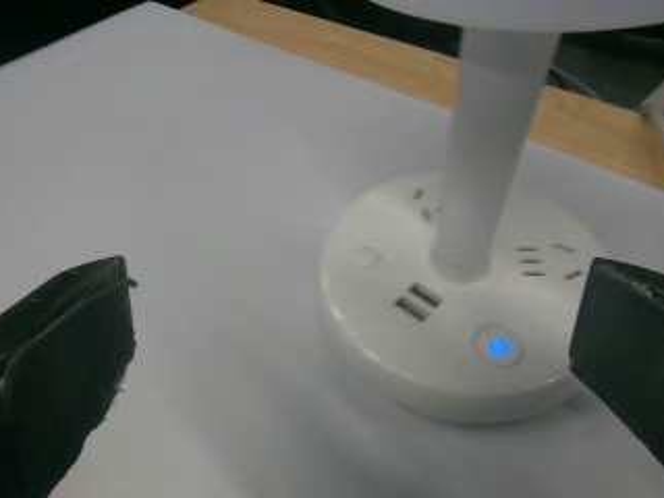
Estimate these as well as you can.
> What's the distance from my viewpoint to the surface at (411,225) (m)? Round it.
0.20 m
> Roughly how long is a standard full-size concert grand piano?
About 2.7 metres (9 feet)
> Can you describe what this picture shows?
Two dark gripper fingers reach in from either side toward a white lamp-like device with a round base, sockets and a glowing blue button on a pale surface.
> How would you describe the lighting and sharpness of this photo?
The photo is rather dim, slightly soft and grainy.
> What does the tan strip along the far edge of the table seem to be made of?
Light-coloured wood
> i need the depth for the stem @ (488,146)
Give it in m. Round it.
0.14 m
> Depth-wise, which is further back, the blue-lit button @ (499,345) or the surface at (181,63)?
the surface at (181,63)
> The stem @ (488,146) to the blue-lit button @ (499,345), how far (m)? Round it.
0.07 m
